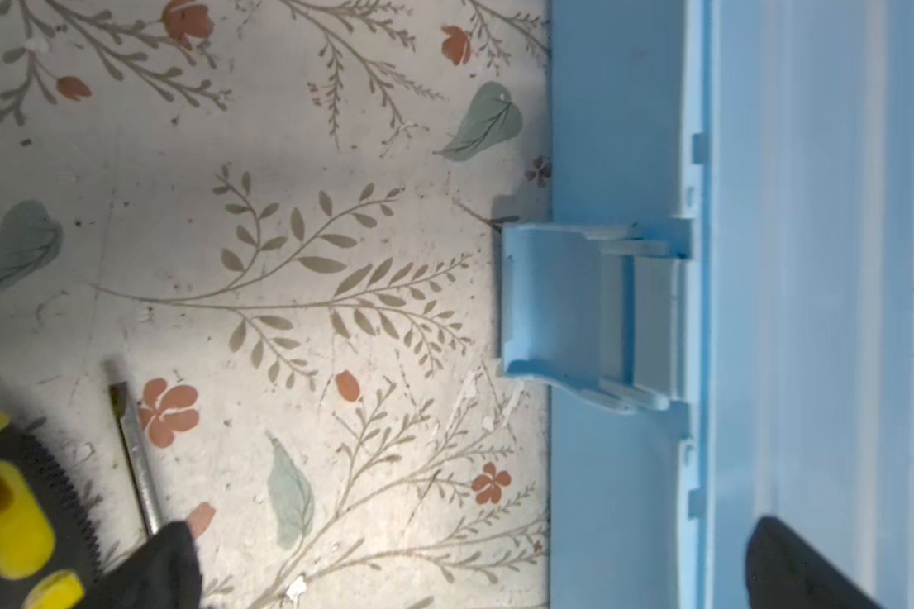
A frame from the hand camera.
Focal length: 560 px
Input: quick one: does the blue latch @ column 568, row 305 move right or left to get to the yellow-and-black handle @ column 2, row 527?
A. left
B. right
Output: A
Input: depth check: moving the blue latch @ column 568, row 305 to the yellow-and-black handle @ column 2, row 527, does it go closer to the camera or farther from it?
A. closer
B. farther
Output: A
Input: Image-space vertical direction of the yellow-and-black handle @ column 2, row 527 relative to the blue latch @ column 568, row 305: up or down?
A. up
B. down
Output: B
